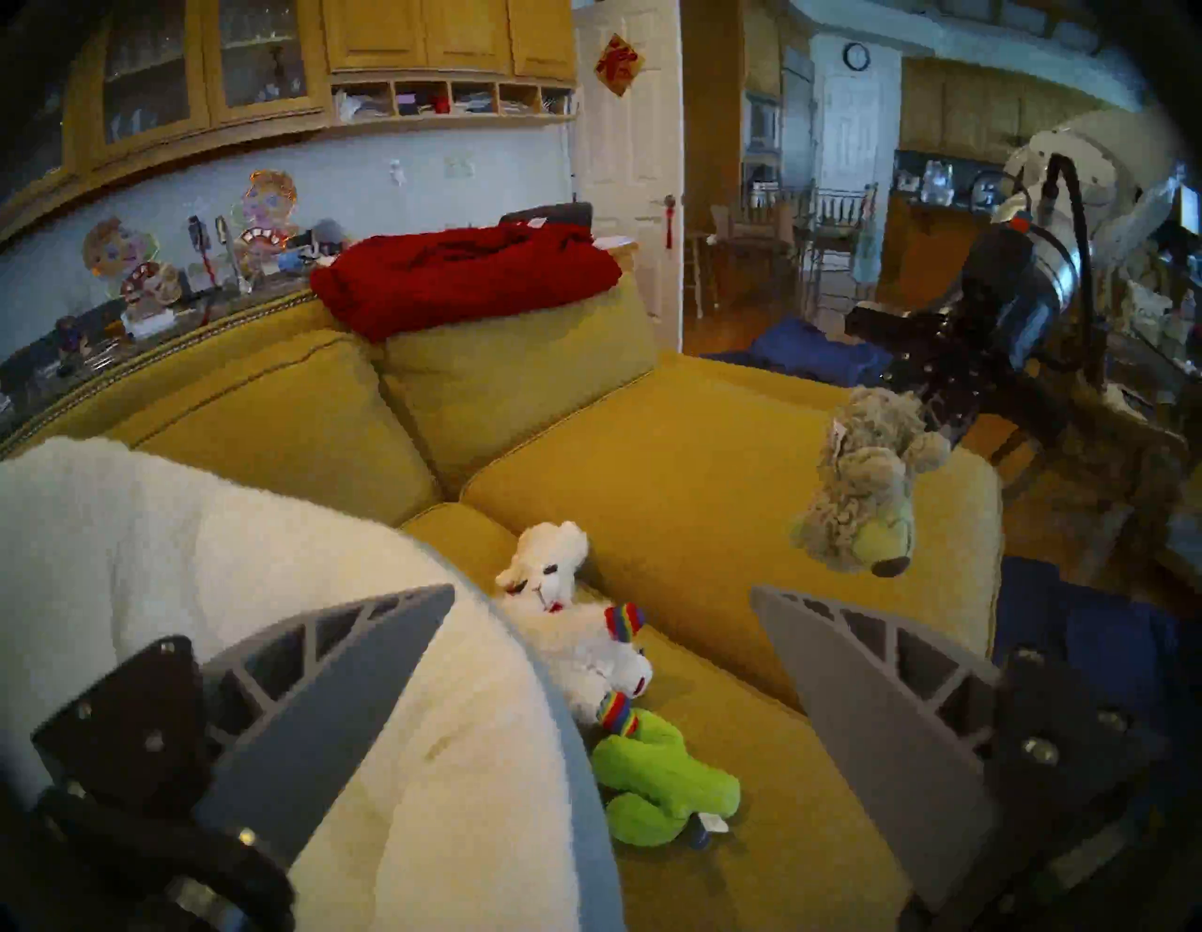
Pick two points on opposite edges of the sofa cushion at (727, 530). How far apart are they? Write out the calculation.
Real span ≈ 67.8 cm
Edge pixels: (499, 460), (992, 613)
Apparent span = √((992 - 499)² + (613 - 460)²) = 516 px
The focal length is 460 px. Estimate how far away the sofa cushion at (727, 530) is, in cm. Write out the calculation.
Distance = focal length · real span / apparent span = 460 · 67.8 / 516 = 60.4 cm
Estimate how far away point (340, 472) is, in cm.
57.4
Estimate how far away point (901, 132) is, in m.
3.617
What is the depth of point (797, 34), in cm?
320.9
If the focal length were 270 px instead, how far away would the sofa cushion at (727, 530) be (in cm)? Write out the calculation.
Distance = focal length · real span / apparent span = 270 · 67.8 / 516 = 35.5 cm
